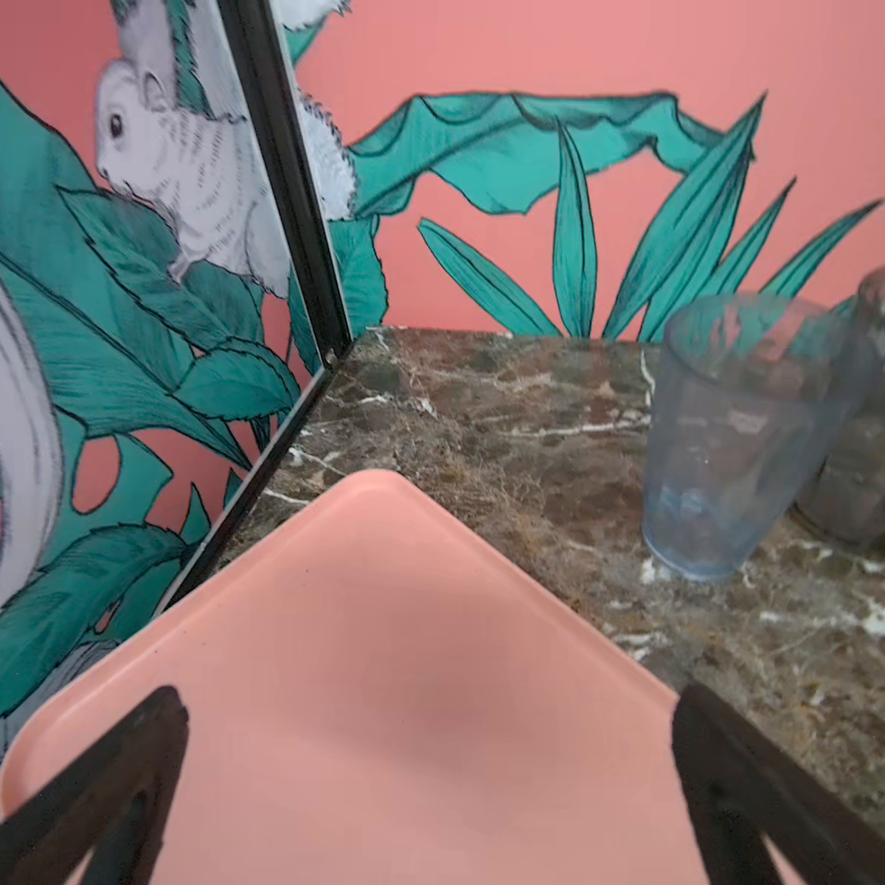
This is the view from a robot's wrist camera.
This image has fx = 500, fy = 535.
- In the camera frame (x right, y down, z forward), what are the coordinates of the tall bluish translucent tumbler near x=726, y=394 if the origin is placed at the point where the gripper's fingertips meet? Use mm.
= (126, -64, 111)
